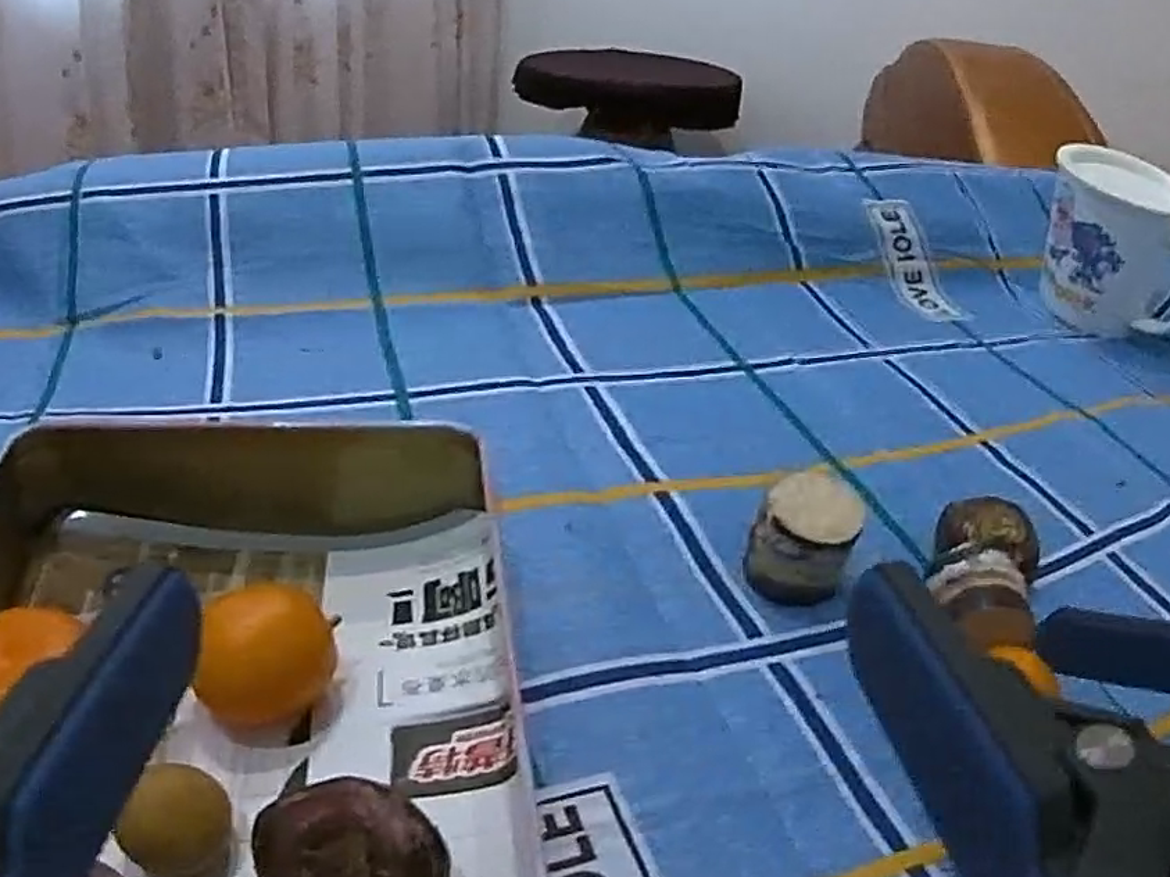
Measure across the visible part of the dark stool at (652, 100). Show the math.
Physical span ~ 58.4 cm
Opposite edges: (514, 82), (739, 112)
Span in the image = sqrt((739 - 514)**2 + (112 - 82)**2) = 227 px
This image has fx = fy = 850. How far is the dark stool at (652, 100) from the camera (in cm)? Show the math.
Depth = focal length * physical span / span in the image = 850 * 58.4 / 227 = 218.7 cm
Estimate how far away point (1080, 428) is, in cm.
33.2
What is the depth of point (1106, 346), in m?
0.423
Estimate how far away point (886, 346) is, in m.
0.403
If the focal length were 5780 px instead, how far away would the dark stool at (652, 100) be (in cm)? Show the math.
Depth = focal length * physical span / span in the image = 5780 * 58.4 / 227 = 1487.0 cm
